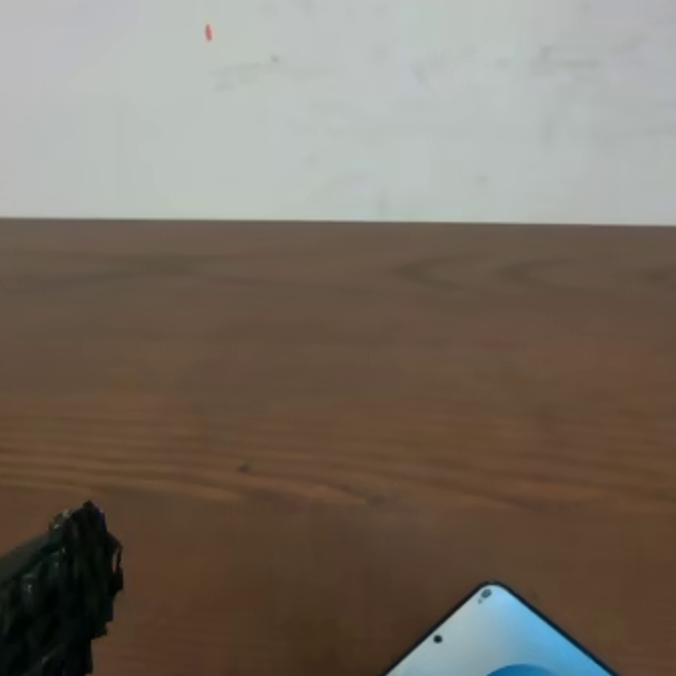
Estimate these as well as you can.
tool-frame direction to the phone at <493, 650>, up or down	down
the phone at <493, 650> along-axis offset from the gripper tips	97 mm
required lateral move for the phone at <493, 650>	right
